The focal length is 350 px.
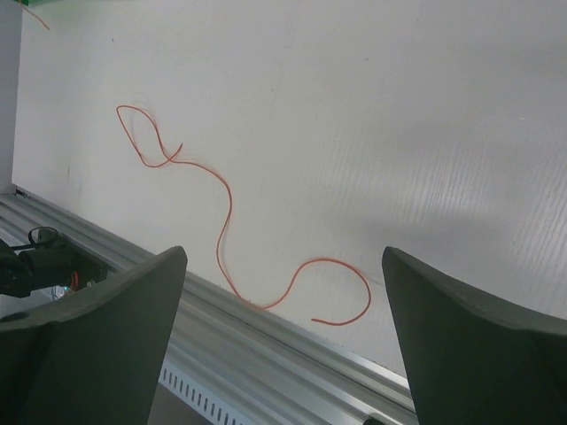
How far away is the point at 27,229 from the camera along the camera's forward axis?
64.4 centimetres

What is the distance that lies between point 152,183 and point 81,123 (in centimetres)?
19.7

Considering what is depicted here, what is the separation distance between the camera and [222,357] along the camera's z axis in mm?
403

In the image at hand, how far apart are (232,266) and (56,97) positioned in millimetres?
458

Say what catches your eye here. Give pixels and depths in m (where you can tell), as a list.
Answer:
- red wire (230, 201)
- table (399, 106): 0.288 m

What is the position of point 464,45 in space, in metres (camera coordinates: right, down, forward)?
(0.138, -0.131, 0.261)

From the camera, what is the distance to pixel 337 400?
0.329 metres

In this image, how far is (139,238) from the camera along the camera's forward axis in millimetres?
476

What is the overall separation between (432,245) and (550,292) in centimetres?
8.3

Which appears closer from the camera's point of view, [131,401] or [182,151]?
[131,401]

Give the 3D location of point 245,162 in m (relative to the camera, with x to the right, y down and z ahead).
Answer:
(-0.042, -0.059, 0.374)

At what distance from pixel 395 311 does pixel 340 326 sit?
202 millimetres

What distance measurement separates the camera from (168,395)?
1.502ft

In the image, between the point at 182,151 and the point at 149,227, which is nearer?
the point at 182,151

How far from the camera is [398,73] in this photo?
0.944 ft

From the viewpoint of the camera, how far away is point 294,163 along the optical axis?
343mm

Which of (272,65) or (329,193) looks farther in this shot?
(272,65)

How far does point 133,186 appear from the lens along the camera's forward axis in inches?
18.82
